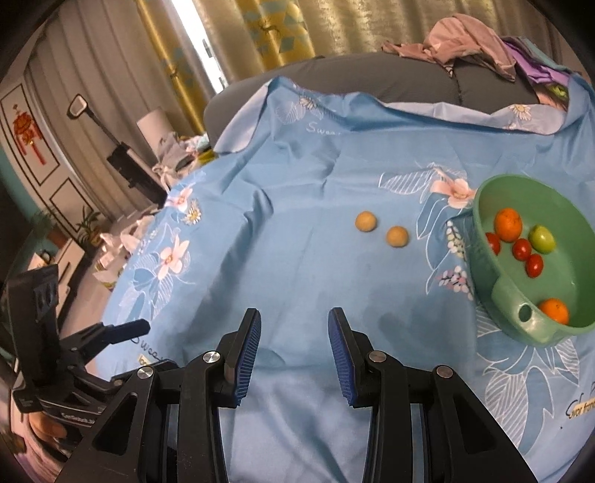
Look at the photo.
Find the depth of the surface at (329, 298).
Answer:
24.4 cm
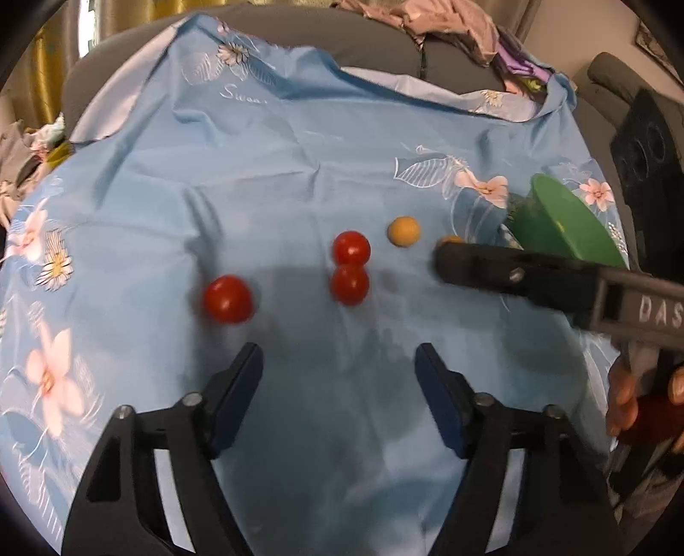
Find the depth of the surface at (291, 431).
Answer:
13.1 cm
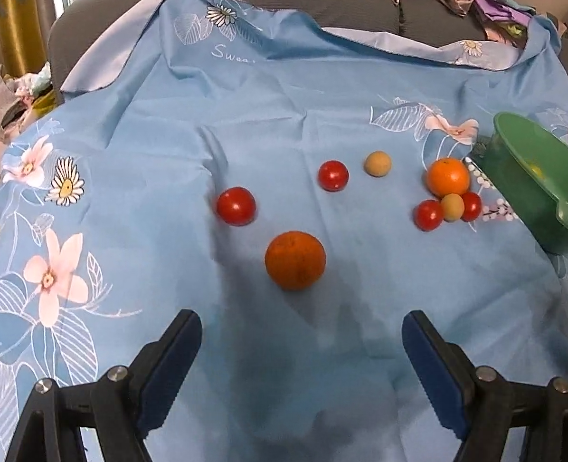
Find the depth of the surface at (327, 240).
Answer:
23.6 cm
